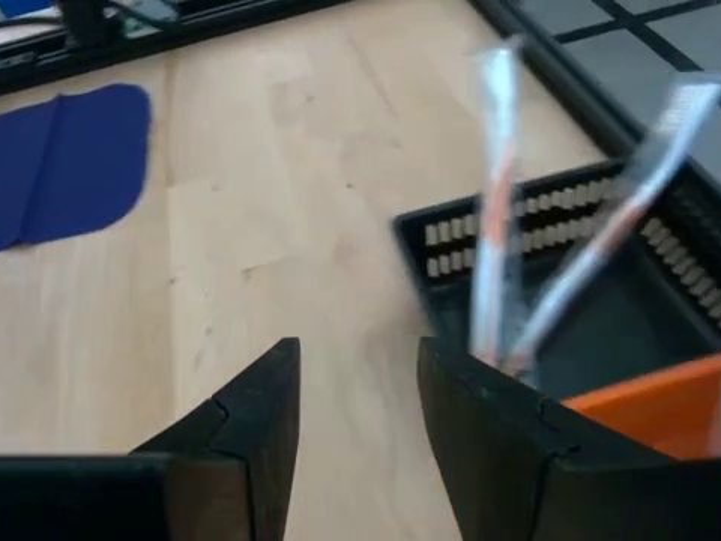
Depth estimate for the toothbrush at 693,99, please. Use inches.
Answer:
9.5 inches
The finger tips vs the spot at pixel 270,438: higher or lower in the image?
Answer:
Higher
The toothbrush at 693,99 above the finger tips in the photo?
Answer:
Yes
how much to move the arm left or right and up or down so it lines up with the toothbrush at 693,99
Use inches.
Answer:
Right: 7.1 inches; up: 2.1 inches
